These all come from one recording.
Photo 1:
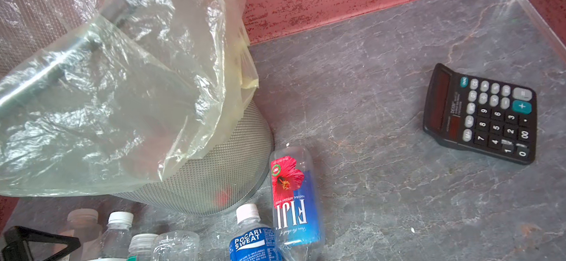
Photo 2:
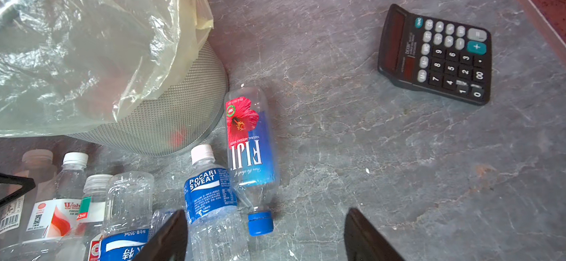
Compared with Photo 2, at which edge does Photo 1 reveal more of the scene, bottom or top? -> top
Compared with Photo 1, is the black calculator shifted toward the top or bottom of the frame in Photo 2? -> top
